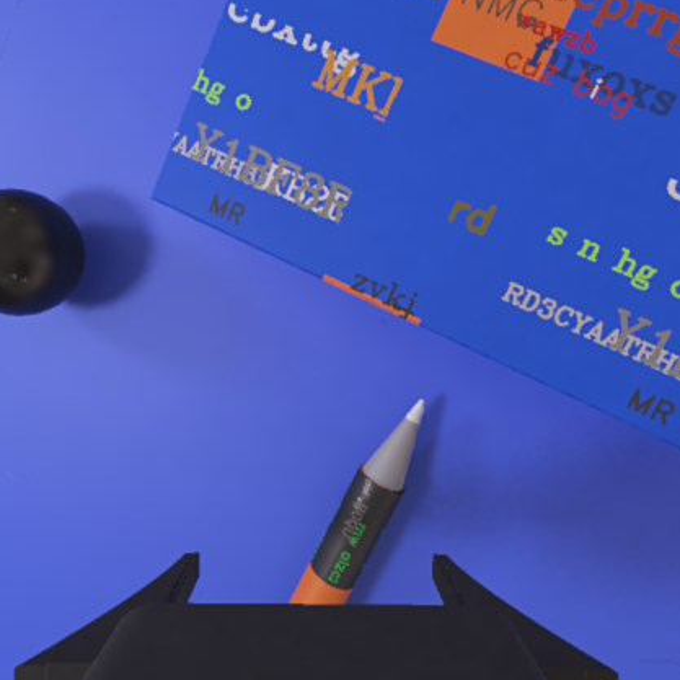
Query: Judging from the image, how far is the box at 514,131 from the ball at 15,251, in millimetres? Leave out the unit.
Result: 148
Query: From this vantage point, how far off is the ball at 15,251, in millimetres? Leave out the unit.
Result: 175
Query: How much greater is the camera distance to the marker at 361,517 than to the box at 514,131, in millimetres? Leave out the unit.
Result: 35
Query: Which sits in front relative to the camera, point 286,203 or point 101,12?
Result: point 286,203
